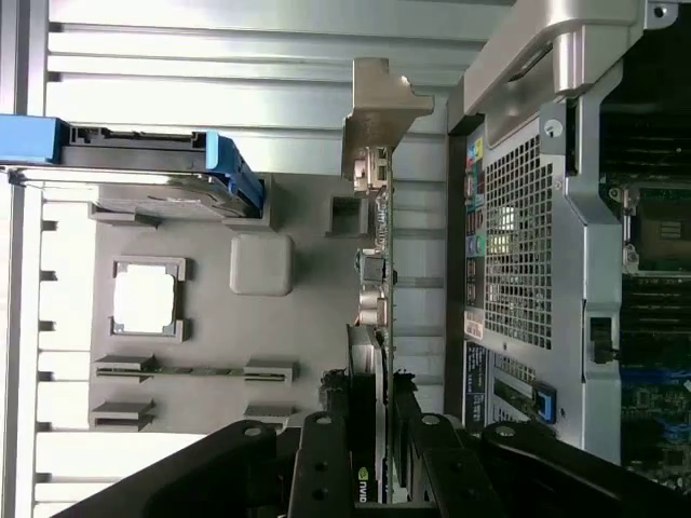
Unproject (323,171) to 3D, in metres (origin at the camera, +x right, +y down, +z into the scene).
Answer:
(-0.017, -0.075, 0.344)

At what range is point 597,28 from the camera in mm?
184

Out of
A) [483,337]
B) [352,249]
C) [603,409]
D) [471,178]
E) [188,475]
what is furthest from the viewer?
[352,249]

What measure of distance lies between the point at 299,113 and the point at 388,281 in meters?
0.240

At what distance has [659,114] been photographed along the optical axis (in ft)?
1.104

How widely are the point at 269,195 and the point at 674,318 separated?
330mm

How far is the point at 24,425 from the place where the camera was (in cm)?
33.3

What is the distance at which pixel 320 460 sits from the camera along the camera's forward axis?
0.284ft

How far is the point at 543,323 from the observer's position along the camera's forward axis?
212 millimetres

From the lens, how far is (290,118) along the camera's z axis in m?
0.344

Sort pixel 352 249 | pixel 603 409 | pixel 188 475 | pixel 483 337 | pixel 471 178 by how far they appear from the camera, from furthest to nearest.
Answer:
1. pixel 352 249
2. pixel 471 178
3. pixel 483 337
4. pixel 603 409
5. pixel 188 475

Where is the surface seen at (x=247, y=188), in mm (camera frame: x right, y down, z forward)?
(-56, -44, 248)

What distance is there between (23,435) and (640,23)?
1.570ft

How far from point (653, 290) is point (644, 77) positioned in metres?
0.163

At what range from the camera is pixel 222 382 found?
0.328 m

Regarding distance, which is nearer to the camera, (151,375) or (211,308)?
(151,375)

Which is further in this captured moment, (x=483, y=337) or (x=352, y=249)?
(x=352, y=249)

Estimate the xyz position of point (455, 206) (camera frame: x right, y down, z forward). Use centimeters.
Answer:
(8.6, -4.5, 33.0)

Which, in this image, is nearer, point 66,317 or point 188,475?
point 188,475

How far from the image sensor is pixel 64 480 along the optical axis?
1.099ft

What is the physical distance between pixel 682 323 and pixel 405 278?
223 millimetres

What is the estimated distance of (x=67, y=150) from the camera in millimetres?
180

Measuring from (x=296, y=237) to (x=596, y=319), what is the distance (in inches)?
8.58
